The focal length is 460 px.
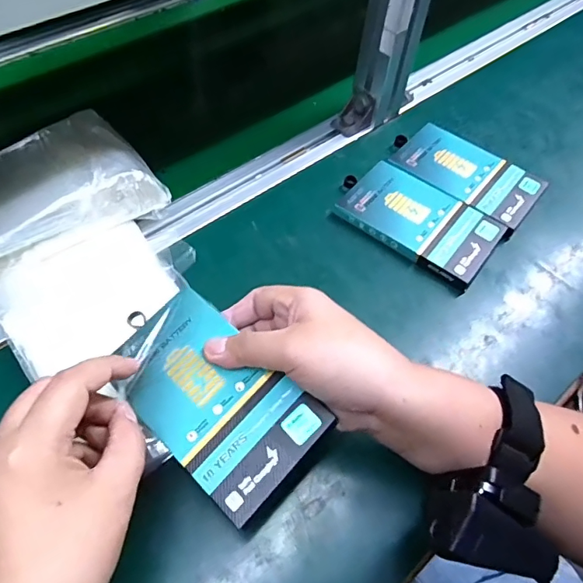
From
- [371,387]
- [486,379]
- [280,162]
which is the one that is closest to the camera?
[371,387]

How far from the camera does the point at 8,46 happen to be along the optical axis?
58.3cm

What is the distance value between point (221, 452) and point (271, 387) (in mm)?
45

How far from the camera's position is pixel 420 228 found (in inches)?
16.17

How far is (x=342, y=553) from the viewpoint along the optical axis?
0.281m

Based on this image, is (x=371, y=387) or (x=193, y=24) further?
(x=193, y=24)

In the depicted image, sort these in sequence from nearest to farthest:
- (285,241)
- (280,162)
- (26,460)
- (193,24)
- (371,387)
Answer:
(26,460) → (371,387) → (285,241) → (280,162) → (193,24)

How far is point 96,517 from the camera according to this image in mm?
209

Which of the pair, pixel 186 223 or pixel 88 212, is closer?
pixel 88 212

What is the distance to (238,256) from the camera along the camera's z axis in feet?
1.321

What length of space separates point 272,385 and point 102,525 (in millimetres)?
110

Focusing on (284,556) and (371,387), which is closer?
(371,387)

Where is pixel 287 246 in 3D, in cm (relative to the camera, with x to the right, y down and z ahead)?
(-0.4, -4.0, 41.3)

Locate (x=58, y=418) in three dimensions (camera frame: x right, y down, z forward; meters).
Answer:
(-0.107, 0.058, 0.212)

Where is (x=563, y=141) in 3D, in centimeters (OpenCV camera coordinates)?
(29.7, -16.4, 50.6)

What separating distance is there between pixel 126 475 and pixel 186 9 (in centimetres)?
63.4

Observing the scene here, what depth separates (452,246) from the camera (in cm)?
40.0

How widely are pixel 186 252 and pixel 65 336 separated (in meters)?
0.105

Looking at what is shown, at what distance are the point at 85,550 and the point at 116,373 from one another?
0.084 metres

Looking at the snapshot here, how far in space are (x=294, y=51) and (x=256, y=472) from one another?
2.757 ft

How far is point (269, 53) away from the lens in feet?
2.820

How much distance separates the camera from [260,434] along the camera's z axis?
0.260 meters

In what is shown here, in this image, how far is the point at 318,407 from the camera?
26.5 centimetres
